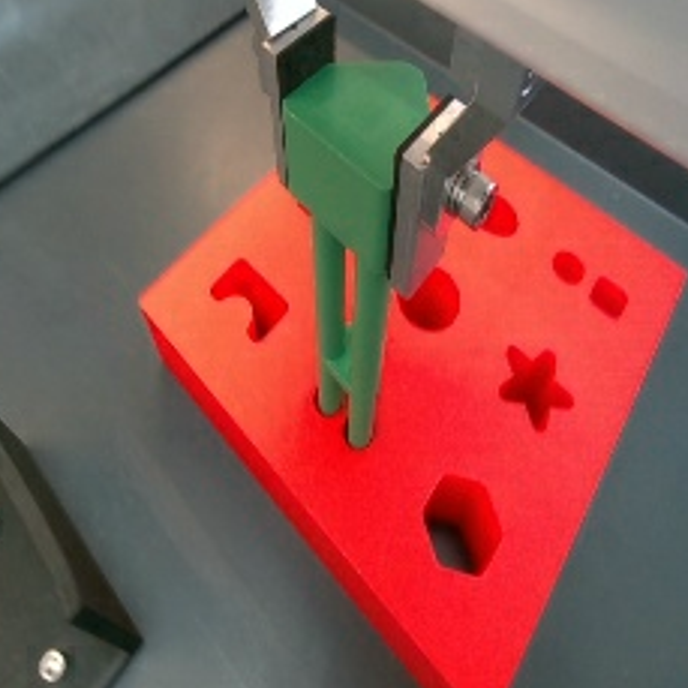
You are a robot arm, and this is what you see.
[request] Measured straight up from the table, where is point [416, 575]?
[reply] ~5 centimeters
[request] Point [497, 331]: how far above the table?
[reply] ~5 centimeters
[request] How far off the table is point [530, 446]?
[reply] ~5 centimeters
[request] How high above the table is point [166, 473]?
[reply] ~0 centimeters
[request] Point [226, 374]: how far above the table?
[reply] ~5 centimeters
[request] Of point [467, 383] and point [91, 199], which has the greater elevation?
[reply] Point [467, 383]
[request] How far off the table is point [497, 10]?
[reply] ~22 centimeters
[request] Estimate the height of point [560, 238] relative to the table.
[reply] ~5 centimeters
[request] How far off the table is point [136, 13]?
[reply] ~3 centimeters
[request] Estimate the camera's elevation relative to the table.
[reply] ~26 centimeters
